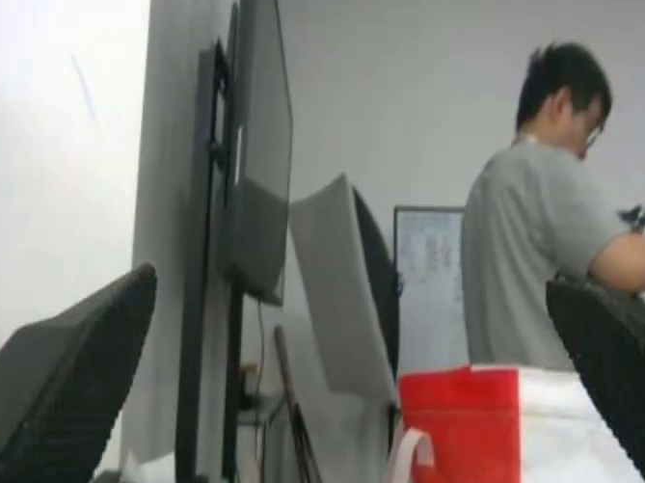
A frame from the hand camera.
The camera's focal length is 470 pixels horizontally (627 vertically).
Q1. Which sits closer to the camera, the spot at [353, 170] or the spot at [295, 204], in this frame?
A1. spot at [295, 204]

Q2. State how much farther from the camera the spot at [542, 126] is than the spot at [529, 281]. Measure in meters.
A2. 0.17

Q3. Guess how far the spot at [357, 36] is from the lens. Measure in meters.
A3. 3.41

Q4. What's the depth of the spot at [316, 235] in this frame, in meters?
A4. 1.96

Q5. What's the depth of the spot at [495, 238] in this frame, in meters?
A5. 1.15

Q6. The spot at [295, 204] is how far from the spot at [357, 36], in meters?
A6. 1.72

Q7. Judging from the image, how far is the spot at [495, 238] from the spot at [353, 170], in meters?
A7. 2.15

